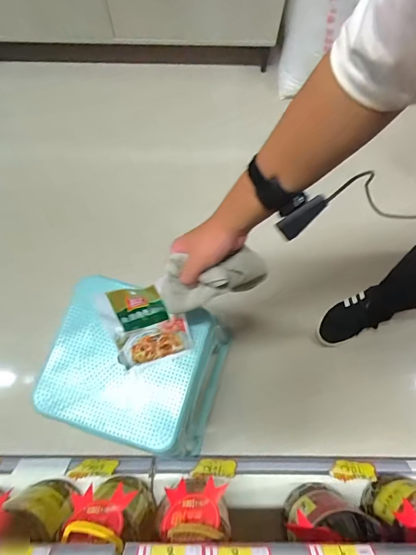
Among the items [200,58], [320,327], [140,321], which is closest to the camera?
[140,321]

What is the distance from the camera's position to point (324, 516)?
68.5cm

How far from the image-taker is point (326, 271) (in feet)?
4.05

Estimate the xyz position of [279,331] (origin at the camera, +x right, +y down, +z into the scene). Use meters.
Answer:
(0.231, 0.175, 1.228)

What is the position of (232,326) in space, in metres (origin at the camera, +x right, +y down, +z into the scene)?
(0.076, 0.151, 1.180)

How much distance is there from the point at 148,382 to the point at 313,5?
125.9cm

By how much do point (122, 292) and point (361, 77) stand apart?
438 mm

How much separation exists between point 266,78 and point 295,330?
45.38 inches

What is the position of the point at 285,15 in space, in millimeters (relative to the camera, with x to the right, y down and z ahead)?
(292, -992, 1448)

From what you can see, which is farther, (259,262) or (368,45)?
(259,262)

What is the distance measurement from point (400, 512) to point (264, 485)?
300mm

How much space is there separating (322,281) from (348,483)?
0.58m

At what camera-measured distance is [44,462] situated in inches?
36.79

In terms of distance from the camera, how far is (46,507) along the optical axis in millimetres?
726

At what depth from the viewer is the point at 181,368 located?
2.322 ft

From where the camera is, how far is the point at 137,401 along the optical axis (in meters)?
0.69

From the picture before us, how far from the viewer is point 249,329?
1196 mm

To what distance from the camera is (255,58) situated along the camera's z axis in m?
1.59

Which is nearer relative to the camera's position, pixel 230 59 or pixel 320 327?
pixel 320 327

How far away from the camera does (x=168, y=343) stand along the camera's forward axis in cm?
68.6

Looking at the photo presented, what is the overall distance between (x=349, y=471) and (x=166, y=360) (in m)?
0.55

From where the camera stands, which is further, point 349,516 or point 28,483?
point 28,483

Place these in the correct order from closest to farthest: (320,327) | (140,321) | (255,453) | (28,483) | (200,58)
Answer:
(140,321) → (28,483) → (255,453) → (320,327) → (200,58)
